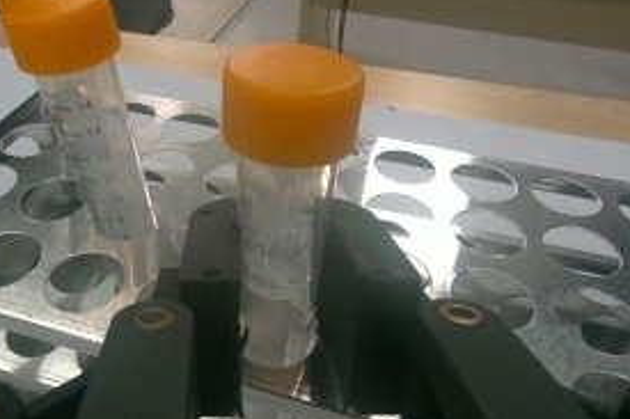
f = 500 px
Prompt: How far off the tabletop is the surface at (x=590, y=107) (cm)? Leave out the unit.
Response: 0.0

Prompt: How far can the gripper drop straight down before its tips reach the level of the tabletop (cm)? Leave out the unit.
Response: 8.5

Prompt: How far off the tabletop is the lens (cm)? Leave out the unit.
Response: 16.8

